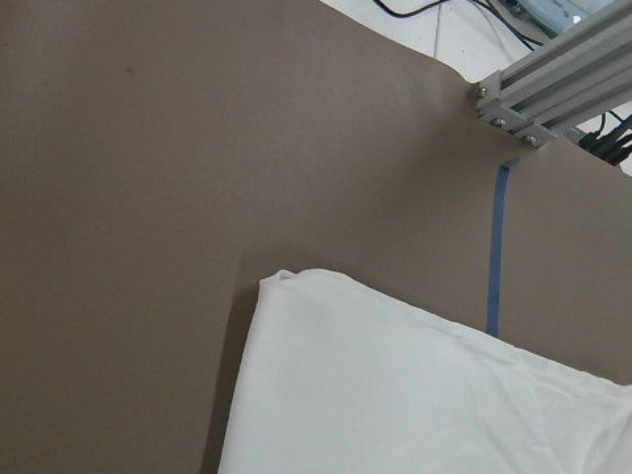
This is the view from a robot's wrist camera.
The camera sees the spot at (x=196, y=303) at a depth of 0.32 m.
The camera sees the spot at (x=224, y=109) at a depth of 0.36 m.
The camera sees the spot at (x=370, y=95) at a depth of 0.42 m.
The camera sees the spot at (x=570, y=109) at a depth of 0.44 m.
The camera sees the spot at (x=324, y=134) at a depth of 0.39 m.
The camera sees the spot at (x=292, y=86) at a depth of 0.39 m.
